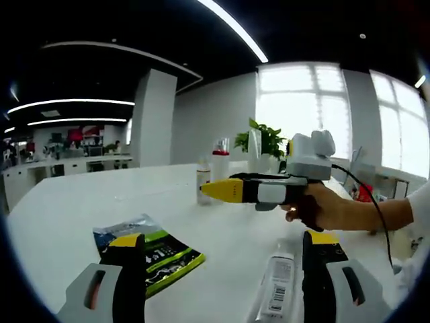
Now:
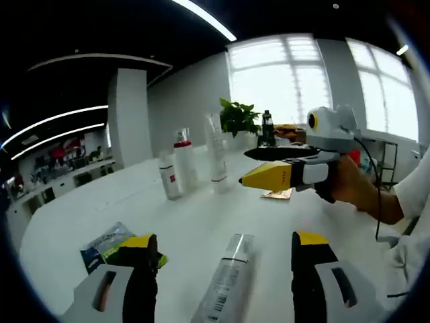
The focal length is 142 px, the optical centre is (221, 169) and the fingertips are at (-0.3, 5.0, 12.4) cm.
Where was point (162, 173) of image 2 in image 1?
[199, 176]
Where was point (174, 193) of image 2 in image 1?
[206, 199]
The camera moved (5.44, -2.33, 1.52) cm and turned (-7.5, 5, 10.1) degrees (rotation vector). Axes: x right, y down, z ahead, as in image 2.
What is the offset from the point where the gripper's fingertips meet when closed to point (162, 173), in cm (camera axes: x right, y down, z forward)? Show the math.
In image 1: (199, 176)
Lens distortion: too large to triangulate
Estimated depth ≈ 30.4 cm
Right of the camera ≈ -13.3 cm
Down from the camera ≈ 1.1 cm
From the fingertips = (right, down, depth) - fingertips = (-13.3, 1.1, 30.4) - (-0.3, 5.0, 12.4) = (-13.0, -3.9, 18.0) cm
Would the fingertips close on that exact spot? no
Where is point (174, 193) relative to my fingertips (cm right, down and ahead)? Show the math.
In image 1: (206, 199)
Lens distortion: too large to triangulate
Estimated depth ≈ 31.8 cm
Right of the camera ≈ -11.0 cm
Down from the camera ≈ 5.7 cm
From the fingertips = (right, down, depth) - fingertips = (-11.0, 5.7, 31.8) - (-0.3, 5.0, 12.4) = (-10.7, 0.7, 19.4) cm
Would the fingertips close on that exact spot? no
